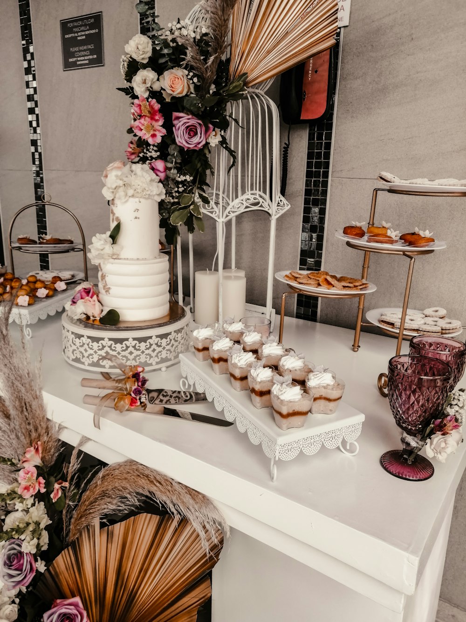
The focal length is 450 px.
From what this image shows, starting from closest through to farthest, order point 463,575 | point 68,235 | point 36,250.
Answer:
point 463,575 < point 36,250 < point 68,235

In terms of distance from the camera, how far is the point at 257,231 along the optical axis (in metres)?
1.65

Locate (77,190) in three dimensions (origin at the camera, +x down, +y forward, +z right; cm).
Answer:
(-58, 216, -75)

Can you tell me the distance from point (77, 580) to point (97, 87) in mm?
1900

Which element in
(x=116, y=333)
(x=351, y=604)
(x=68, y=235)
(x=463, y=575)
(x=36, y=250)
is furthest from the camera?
(x=68, y=235)

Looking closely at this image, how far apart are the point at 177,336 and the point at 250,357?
0.34 m

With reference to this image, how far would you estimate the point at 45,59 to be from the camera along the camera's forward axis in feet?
6.97

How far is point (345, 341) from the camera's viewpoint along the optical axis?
4.53 feet

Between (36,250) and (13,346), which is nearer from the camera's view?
(13,346)

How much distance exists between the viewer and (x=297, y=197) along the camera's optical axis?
1535 mm

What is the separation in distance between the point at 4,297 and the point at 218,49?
0.95 metres

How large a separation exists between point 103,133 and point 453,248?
1536 millimetres

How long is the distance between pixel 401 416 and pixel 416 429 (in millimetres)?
32

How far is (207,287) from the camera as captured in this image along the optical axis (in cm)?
139

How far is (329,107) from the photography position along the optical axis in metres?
1.38

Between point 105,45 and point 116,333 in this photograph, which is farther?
point 105,45

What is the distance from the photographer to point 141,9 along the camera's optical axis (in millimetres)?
1082

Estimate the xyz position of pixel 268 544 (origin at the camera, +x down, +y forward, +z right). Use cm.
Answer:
(40, 77, 6)

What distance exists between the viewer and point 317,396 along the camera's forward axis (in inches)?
30.5

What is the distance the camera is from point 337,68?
1.38 m

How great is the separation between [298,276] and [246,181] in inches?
13.0

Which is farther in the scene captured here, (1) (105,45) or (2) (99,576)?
(1) (105,45)

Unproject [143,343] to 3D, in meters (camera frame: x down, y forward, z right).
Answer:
(0.08, 1.11, -0.22)
